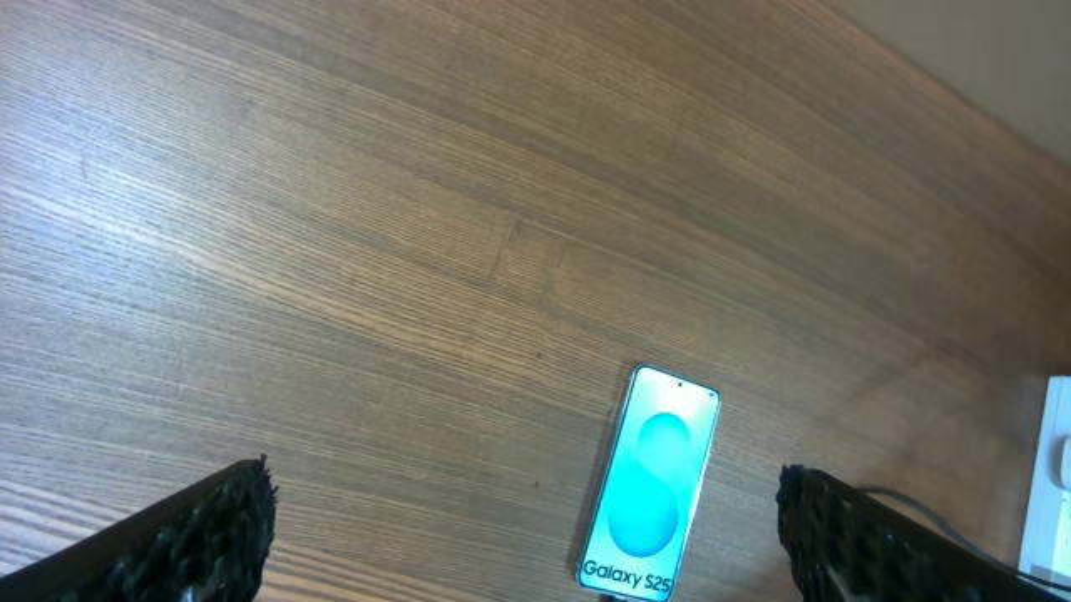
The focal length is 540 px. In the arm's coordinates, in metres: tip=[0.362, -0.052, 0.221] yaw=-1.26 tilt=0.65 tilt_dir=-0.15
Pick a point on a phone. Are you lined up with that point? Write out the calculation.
Phone: pixel (653, 482)
Where the gripper would land, going straight down: (407, 402)
Gap right in the image ≈ 0.160 m
Gap up in the image ≈ -0.054 m
Image right, in the arm's axes = (cos(yaw), sin(yaw)) = (cos(-1.26), sin(-1.26)) = (0.306, -0.952)
Image up, in the arm's axes = (-sin(yaw), cos(yaw)) = (0.952, 0.306)
Move = gap right × image right + gap up × image up = 0.160 × (0.306, -0.952) + (-0.054) × (0.952, 0.306) = (-0.002, -0.169) m
Goal = tip + move = (0.362, -0.052) + (-0.002, -0.169) = (0.360, -0.221) m
Distance to move = √((-0.002)² + (-0.169)²) = 0.169 m
Lined up (within 0.02 m)? 0.169 ≥ 0.02, so no
